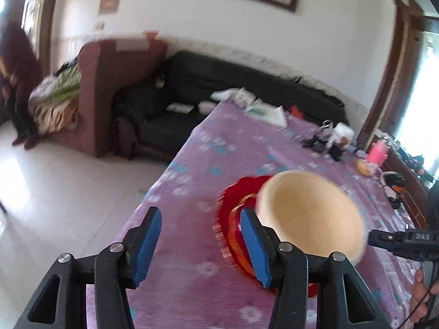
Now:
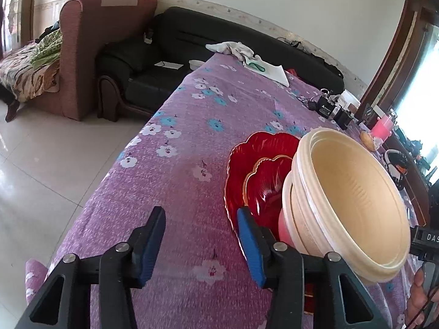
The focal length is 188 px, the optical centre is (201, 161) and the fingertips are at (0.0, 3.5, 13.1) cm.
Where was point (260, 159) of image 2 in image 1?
[246, 195]
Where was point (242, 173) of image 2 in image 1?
[231, 206]
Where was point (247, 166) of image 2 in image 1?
[235, 201]
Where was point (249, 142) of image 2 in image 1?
[238, 183]
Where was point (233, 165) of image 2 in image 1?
[225, 200]
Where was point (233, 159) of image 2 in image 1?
[225, 195]
